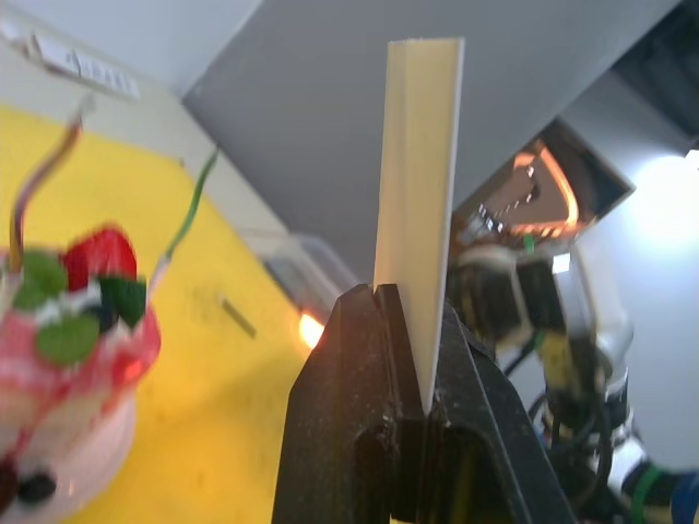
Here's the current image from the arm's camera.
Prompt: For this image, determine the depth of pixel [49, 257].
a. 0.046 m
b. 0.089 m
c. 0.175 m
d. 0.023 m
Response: c.

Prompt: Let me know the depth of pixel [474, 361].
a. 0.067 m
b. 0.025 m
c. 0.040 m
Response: a.

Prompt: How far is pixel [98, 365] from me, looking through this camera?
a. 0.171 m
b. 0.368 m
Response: a.

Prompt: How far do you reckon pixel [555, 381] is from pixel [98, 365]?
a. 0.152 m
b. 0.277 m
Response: b.

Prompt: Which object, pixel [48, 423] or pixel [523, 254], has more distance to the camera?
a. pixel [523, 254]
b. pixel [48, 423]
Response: a.

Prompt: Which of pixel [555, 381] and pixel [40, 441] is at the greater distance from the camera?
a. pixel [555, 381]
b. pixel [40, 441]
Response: a.

